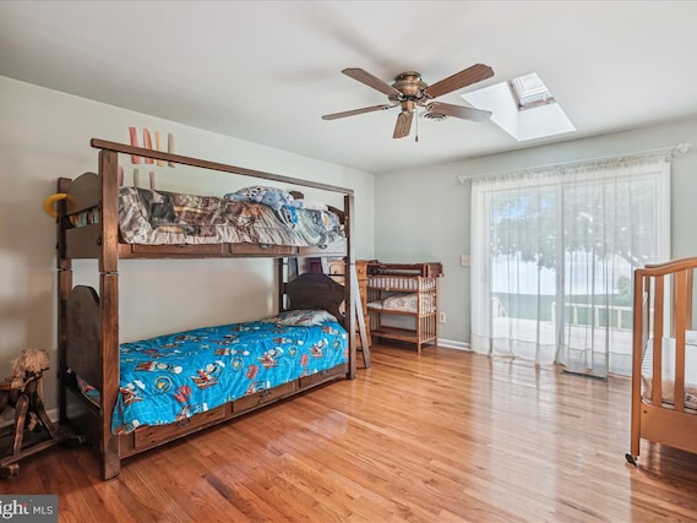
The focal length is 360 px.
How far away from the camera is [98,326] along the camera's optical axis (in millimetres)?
2031

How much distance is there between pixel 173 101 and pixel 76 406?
7.29 ft

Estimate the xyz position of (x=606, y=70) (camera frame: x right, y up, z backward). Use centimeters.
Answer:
(164, 121, -218)

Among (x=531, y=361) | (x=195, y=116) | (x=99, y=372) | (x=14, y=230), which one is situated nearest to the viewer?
(x=99, y=372)

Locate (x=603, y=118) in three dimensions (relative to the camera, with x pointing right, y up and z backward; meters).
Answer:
(2.19, 1.23, -2.96)

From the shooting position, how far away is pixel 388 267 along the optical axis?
4.60 meters

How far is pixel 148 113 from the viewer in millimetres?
3011

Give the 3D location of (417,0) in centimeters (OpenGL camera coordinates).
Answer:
(32, 119, -162)

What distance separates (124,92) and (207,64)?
831 millimetres

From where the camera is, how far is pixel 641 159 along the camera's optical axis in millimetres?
3103

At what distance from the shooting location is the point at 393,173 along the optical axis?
16.5ft

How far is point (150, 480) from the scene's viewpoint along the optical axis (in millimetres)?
1956

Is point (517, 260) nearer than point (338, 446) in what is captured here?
No

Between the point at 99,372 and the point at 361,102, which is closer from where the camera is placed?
the point at 99,372

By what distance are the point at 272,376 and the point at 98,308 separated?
124 centimetres

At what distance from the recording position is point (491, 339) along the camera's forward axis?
13.3 feet

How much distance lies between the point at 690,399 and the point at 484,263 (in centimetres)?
244

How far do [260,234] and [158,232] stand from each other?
2.25 feet

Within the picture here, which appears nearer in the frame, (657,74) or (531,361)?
(657,74)

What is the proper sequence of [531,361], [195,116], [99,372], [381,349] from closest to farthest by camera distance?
[99,372] → [195,116] → [531,361] → [381,349]

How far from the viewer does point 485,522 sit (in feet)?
5.11

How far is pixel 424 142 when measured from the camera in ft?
12.0

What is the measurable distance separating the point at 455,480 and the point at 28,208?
319 cm
